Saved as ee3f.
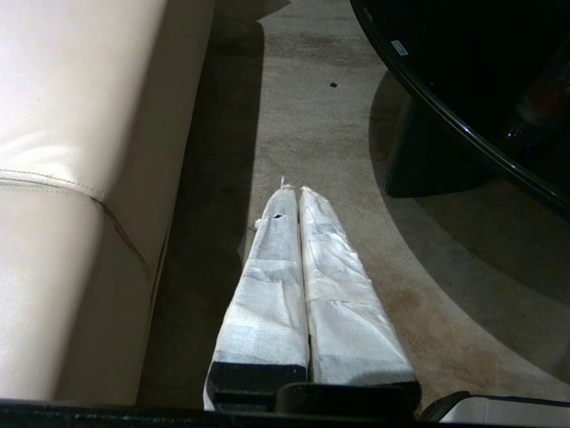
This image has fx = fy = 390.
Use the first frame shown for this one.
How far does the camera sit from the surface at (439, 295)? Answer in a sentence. The picture puts the surface at (439, 295) at a depth of 0.760 meters.
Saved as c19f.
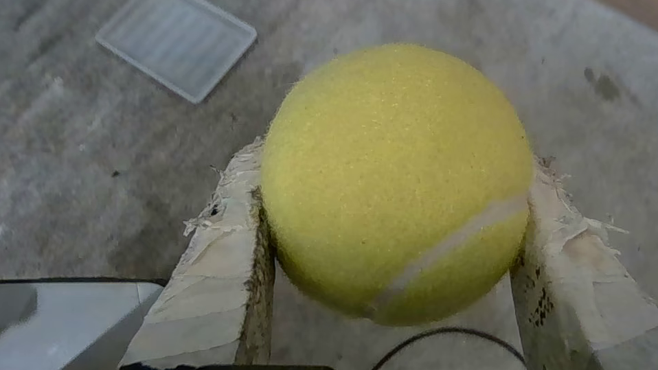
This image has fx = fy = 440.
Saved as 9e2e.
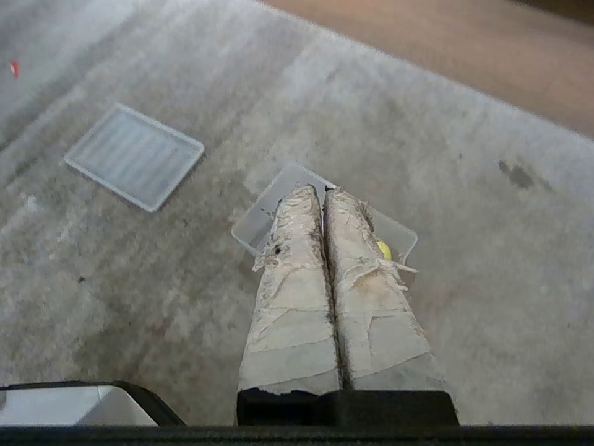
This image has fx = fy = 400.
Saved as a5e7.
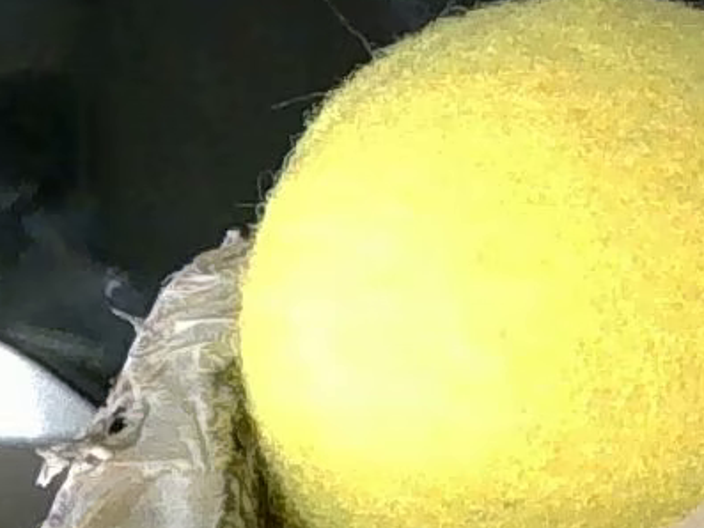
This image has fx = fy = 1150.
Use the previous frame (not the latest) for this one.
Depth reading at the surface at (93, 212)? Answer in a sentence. From where the picture was taken, the surface at (93, 212) is about 0.810 meters away.
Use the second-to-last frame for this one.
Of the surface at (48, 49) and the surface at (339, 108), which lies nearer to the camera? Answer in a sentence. Between the surface at (48, 49) and the surface at (339, 108), the lens is nearest to the surface at (339, 108).
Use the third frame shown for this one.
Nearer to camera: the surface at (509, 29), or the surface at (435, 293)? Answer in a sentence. Of the surface at (435, 293) and the surface at (509, 29), the one nearer the lens is the surface at (435, 293).
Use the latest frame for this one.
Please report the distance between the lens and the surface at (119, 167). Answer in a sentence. The distance from the camera to the surface at (119, 167) comes out to 0.226 meters.
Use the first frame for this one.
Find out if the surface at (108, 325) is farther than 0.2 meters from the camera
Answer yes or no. Yes.
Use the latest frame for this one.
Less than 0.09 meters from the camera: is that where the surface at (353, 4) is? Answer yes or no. No.
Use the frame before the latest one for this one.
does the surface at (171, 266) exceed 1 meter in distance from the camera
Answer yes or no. No.
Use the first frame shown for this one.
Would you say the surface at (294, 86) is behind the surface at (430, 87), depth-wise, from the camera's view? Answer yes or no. Yes.
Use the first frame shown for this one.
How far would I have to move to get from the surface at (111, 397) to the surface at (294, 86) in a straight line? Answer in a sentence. The direct distance between the surface at (111, 397) and the surface at (294, 86) works out to 0.852 meters.
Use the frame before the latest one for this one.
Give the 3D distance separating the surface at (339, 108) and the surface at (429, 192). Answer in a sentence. Taking depth into account, the surface at (339, 108) and the surface at (429, 192) are 0.273 meters apart.
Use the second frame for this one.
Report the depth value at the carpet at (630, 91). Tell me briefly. The depth of the carpet at (630, 91) is 0.739 meters.
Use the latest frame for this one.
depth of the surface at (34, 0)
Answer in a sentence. The z-distance from the camera to the surface at (34, 0) is 0.226 meters.
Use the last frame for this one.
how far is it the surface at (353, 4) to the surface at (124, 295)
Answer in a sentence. The surface at (353, 4) and the surface at (124, 295) are 0.071 meters apart.
